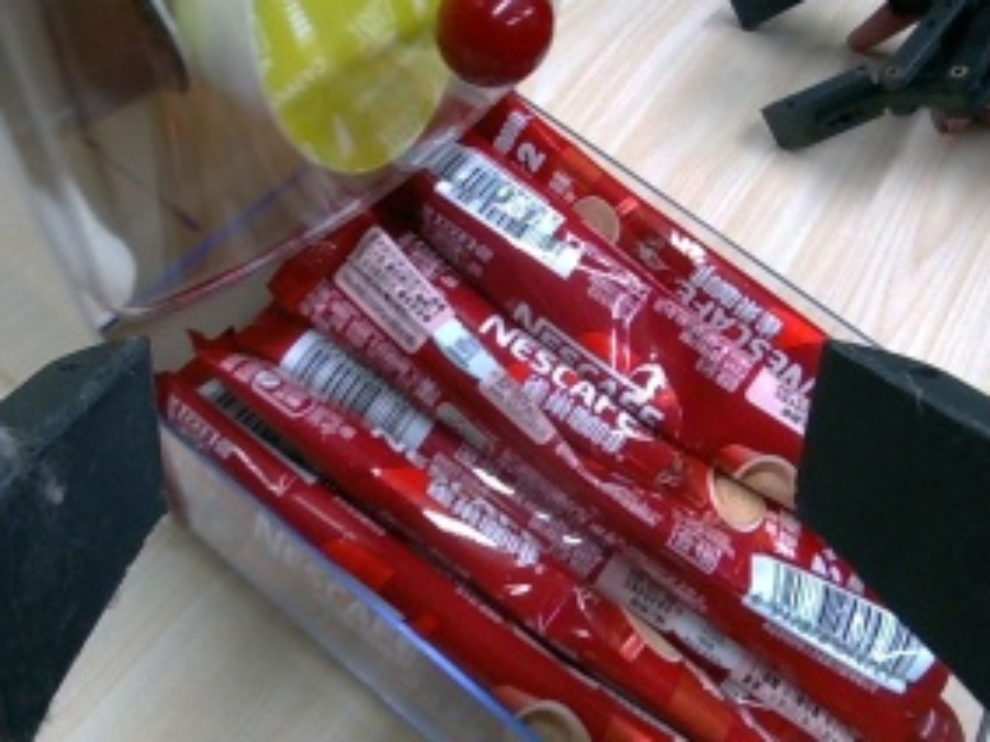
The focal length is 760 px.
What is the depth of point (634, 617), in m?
0.14
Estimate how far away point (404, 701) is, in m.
0.16
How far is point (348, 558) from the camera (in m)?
0.14
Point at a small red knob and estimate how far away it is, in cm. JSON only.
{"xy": [495, 19], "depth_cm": 10.8}
